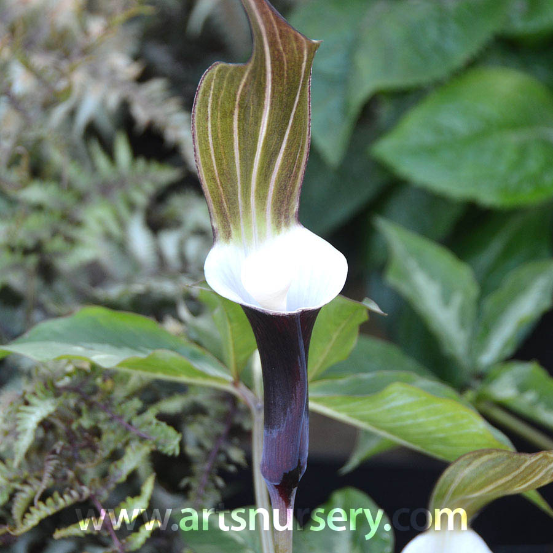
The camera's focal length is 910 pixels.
length the dark purple spathe tube near (283,396) please
Measure in inches. Tell me briefly.
Estimated 2.8 in.
Distance of the green leaf near (407,413) from the lens? Measure in inches. Tell me briefly.
14.9 in, roughly.
What's the camera's distance to the dark purple spathe tube near (283,396)? Measure in inches. Tell me briefly.
13.2 in from the camera.
